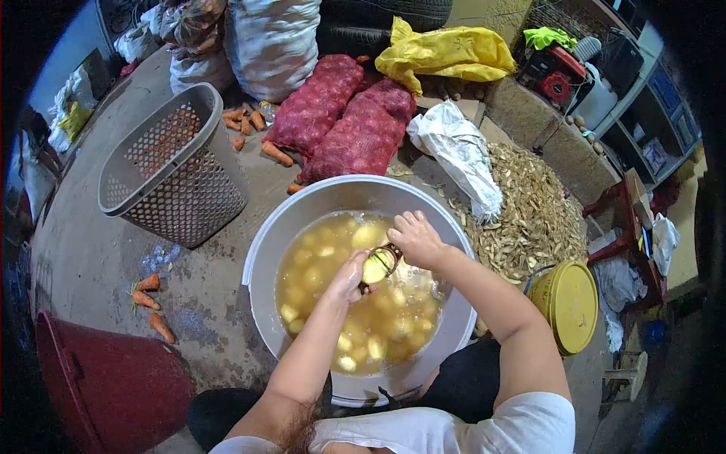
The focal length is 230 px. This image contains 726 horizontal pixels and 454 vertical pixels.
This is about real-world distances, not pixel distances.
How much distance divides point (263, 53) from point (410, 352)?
3.676 ft

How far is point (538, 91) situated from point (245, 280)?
1419 mm

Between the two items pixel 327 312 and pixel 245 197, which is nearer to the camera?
pixel 327 312

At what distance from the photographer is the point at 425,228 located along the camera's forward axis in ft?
1.38

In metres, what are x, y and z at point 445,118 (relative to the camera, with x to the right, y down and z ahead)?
(0.358, -0.467, 0.844)

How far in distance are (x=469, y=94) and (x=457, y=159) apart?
80.0cm

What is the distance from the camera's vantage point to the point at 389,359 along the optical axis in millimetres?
558

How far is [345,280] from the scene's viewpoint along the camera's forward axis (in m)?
0.39

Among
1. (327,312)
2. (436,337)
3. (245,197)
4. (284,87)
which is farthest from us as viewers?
(284,87)

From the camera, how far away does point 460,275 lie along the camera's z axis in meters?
0.38

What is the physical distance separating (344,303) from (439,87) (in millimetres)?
1095

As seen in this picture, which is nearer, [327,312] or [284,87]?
[327,312]

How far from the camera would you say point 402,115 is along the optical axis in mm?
816

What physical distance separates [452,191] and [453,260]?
0.56 metres

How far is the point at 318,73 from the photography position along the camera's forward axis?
0.82 metres

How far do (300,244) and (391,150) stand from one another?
460 millimetres

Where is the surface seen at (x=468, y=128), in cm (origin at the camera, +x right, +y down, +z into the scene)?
(45.4, -42.9, 83.0)

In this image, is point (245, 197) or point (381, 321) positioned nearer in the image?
point (381, 321)

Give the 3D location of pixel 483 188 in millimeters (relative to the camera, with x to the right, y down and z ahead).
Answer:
(435, -147, 723)

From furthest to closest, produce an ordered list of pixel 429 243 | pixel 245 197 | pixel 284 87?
pixel 284 87
pixel 245 197
pixel 429 243

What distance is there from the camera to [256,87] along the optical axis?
2.622 ft

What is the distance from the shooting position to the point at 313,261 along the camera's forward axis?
0.64 metres

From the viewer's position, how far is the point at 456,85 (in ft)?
3.15
